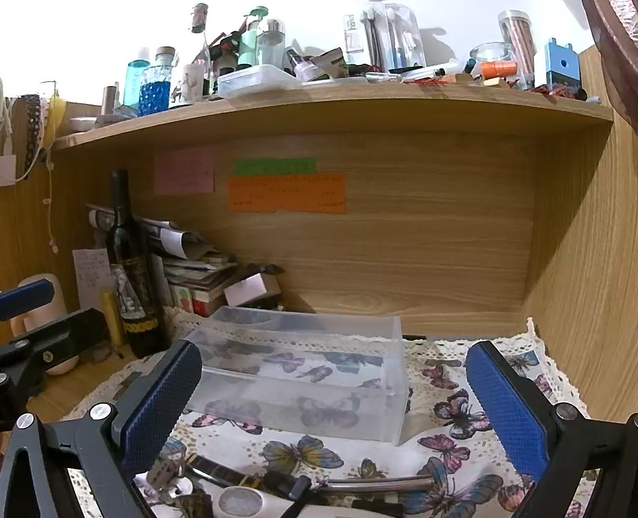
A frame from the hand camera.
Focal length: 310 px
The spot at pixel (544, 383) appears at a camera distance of 0.318 metres.
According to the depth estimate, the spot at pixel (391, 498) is 0.210 metres from the camera.
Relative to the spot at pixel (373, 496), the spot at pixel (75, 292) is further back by 0.225 metres.
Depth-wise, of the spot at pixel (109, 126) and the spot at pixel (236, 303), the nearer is the spot at pixel (109, 126).
